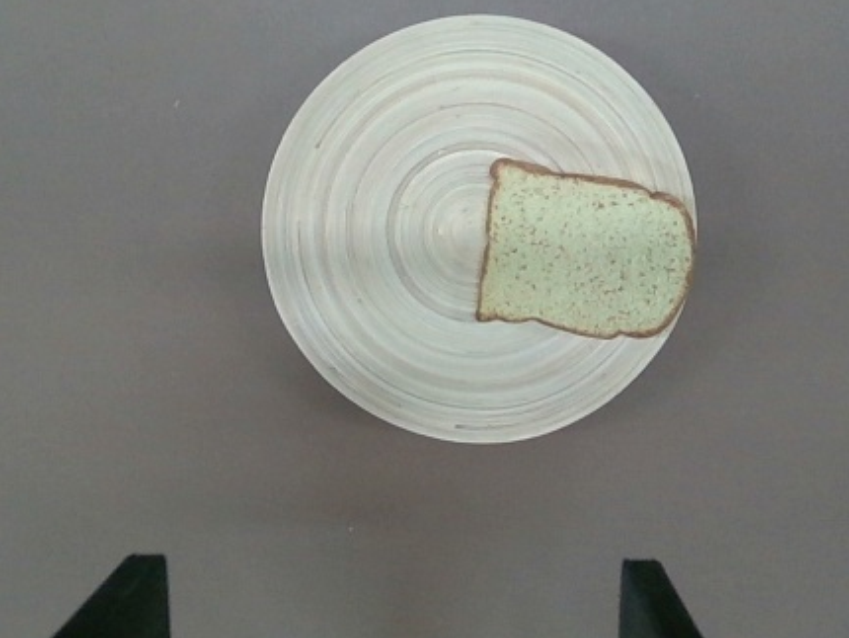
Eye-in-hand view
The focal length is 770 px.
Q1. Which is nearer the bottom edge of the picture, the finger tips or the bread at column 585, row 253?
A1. The finger tips.

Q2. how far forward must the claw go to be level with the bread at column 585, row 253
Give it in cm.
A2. 36.3 cm.

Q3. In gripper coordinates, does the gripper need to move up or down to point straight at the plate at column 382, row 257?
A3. Up.

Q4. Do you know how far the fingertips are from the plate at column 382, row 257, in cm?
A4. 40.3 cm.

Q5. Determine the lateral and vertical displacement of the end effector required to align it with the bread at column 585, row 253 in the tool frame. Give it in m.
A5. Right by 0.104 m and up by 0.052 m.

